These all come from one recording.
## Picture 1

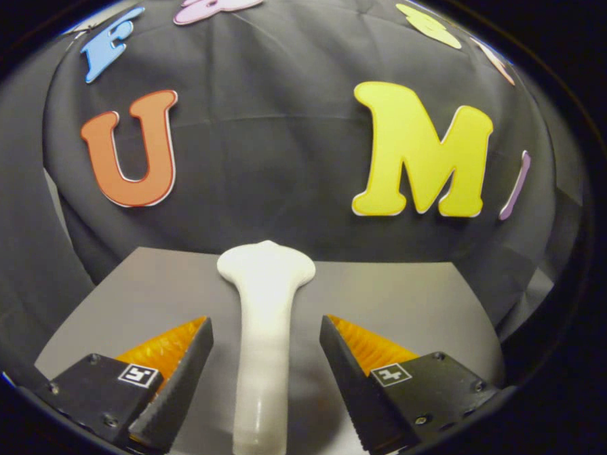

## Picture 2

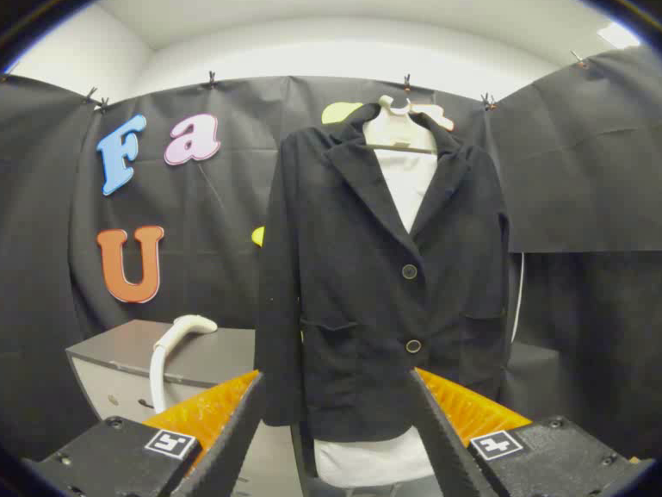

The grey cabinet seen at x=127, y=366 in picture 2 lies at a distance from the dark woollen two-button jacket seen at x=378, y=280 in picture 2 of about 48.9cm.
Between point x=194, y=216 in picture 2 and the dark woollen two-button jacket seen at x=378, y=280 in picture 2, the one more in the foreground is the dark woollen two-button jacket seen at x=378, y=280 in picture 2.
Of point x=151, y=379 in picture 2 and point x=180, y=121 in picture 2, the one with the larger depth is point x=180, y=121 in picture 2.
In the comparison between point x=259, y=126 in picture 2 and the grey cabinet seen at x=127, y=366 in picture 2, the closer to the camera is the grey cabinet seen at x=127, y=366 in picture 2.
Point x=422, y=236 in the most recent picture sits 40.3cm from the camera.
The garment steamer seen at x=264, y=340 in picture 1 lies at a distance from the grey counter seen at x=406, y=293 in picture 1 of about 20.1cm.
